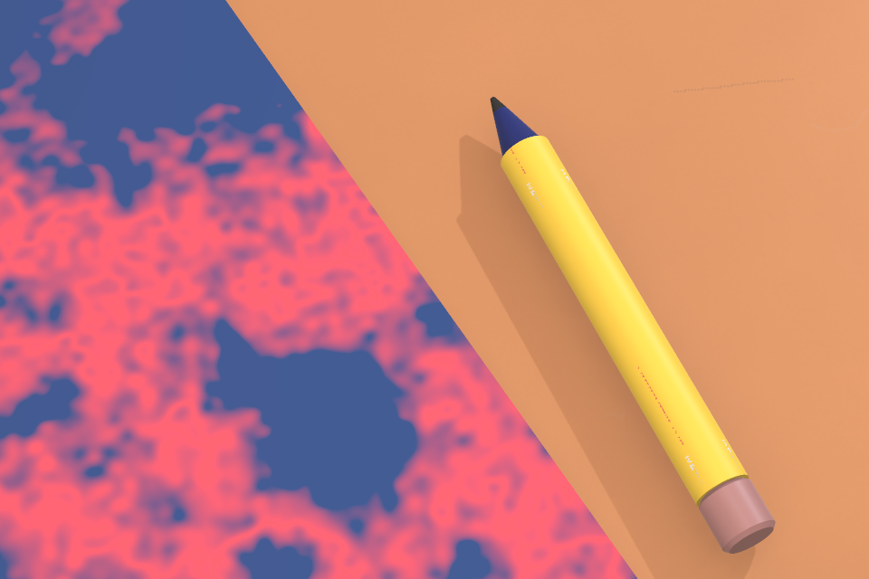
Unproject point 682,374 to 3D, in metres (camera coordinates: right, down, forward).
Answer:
(0.052, 0.018, 0.382)

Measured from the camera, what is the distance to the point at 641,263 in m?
0.406

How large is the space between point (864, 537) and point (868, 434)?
0.92 inches

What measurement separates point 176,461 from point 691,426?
108 millimetres

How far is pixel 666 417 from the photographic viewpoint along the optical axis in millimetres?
377

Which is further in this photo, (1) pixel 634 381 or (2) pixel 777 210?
(2) pixel 777 210

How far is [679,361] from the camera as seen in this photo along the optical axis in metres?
0.385

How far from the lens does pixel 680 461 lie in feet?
1.231

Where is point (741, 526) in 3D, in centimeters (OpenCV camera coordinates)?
(6.2, 4.7, 36.5)

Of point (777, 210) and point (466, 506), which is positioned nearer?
point (466, 506)

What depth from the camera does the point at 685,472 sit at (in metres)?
0.374

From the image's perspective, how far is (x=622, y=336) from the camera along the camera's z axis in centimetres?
38.6

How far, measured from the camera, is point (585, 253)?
0.394 metres

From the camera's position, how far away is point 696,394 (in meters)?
0.380

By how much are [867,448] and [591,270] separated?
6.9 centimetres

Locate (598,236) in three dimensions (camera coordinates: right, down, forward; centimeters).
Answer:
(3.6, -1.2, 39.7)

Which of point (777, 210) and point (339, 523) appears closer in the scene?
point (339, 523)

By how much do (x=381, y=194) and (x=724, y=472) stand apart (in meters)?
0.103

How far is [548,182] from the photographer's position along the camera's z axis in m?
0.402

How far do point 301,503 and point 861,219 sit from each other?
5.56 inches

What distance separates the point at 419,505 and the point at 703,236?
90 mm
